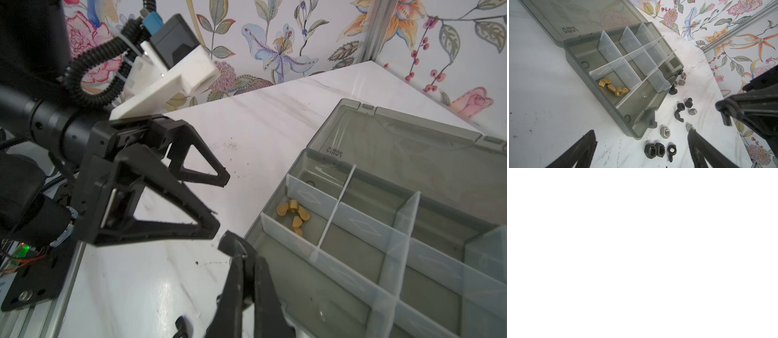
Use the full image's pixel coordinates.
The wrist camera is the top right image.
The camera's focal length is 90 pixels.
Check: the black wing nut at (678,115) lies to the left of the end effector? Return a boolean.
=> false
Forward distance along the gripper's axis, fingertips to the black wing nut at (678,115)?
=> Roughly 16.3 cm ahead of the tips.
